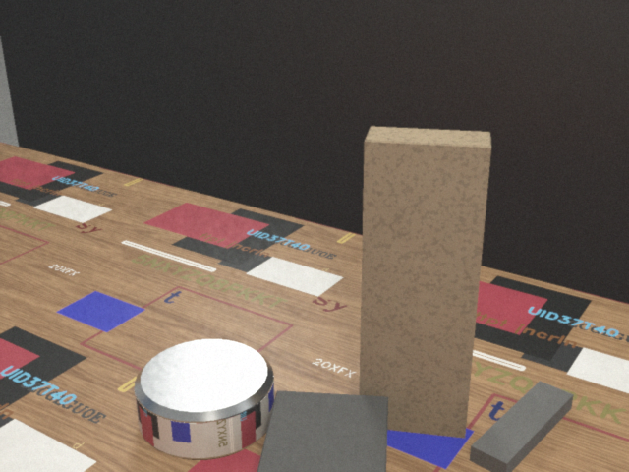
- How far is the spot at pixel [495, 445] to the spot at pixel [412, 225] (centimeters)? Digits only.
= 14.0
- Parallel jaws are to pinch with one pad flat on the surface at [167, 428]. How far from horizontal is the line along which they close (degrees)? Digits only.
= 0
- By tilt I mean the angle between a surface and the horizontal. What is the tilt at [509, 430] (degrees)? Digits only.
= 0
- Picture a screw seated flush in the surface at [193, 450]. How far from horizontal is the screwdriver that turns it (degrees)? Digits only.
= 0
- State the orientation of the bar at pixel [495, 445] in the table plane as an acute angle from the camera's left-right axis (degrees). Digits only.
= 49
